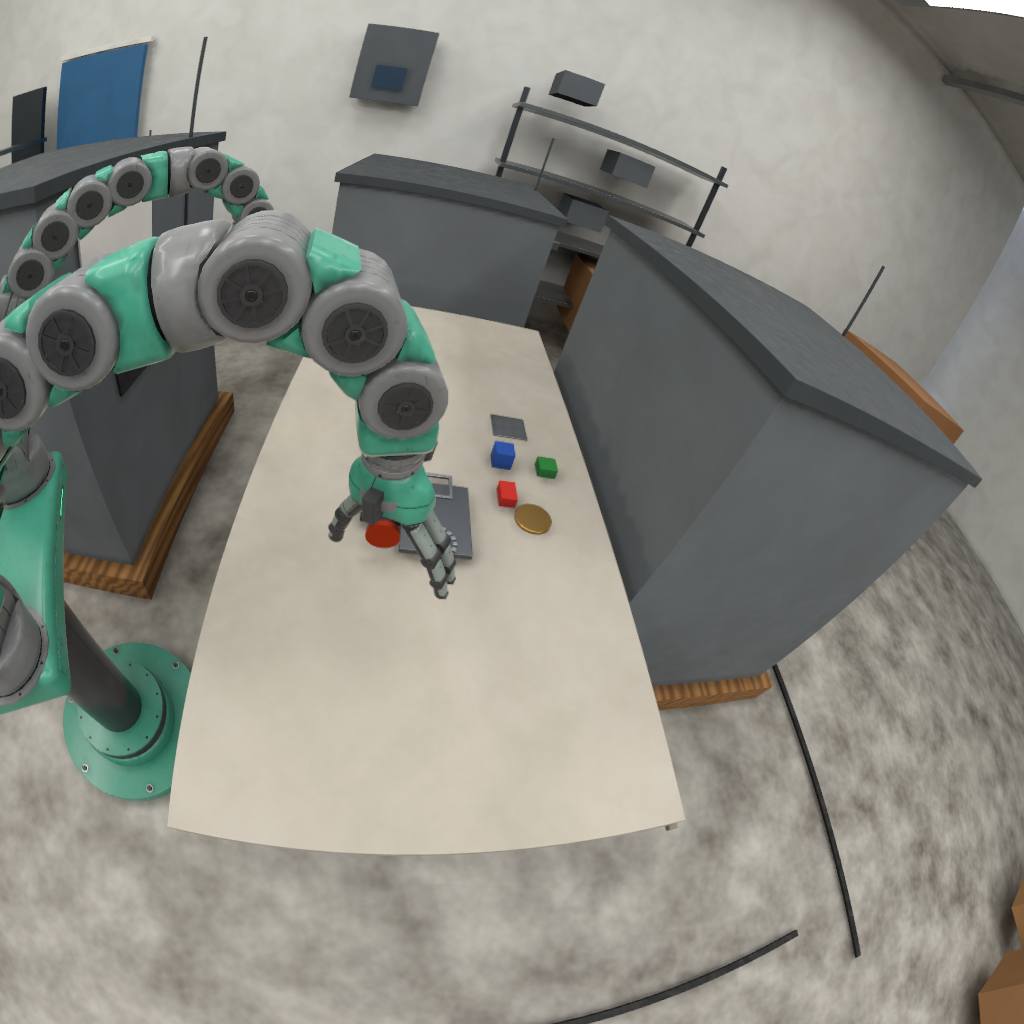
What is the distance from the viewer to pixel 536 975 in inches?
36.62

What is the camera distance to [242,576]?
2.568 feet

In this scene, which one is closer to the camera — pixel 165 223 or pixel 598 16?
pixel 165 223

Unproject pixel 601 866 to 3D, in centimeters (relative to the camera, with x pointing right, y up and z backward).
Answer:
(29.1, -115.1, -123.2)

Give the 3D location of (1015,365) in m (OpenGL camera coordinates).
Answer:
(6.906, 2.009, -3.663)

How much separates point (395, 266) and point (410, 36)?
2.229 meters

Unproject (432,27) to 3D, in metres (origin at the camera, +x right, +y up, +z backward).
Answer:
(-0.557, 3.392, -2.066)

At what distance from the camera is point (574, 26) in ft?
6.982

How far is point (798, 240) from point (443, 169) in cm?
351.4

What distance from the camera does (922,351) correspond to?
4.417 m

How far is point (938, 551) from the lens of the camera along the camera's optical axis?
3768mm

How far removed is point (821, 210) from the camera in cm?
321.4

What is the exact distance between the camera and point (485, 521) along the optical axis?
1062 millimetres

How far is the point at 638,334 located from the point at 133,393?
1602 millimetres

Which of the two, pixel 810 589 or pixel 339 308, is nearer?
pixel 339 308

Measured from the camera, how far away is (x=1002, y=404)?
155.17 inches

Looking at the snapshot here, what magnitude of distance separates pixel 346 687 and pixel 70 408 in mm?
1064

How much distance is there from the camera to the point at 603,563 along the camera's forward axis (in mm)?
1078

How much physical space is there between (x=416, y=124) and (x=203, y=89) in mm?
1764

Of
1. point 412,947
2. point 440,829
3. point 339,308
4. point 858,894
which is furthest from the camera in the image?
point 858,894

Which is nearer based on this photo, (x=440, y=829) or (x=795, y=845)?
(x=440, y=829)

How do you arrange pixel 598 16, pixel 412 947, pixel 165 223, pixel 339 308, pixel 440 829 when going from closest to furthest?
pixel 339 308 → pixel 440 829 → pixel 412 947 → pixel 165 223 → pixel 598 16

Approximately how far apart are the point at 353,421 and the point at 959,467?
5.477 feet
